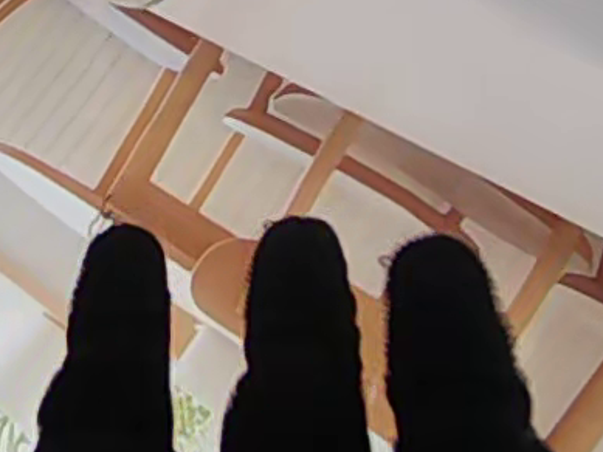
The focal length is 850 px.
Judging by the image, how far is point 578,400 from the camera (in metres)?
0.474

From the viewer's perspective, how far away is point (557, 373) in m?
0.476

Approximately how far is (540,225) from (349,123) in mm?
105

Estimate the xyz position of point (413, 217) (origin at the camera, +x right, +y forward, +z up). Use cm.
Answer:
(5.5, 48.6, 0.6)

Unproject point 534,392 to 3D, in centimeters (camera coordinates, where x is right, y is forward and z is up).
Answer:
(10.6, 47.2, -7.8)

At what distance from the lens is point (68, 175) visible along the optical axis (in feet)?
1.644

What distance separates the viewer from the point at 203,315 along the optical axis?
0.470 m

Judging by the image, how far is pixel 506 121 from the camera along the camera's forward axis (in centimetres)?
32.3

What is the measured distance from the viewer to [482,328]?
0.439 ft

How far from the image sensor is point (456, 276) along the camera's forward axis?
13.8cm

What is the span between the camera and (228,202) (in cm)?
48.9

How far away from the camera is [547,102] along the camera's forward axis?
29.5cm

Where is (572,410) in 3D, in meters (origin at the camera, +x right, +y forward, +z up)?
(0.123, 0.472, -0.086)
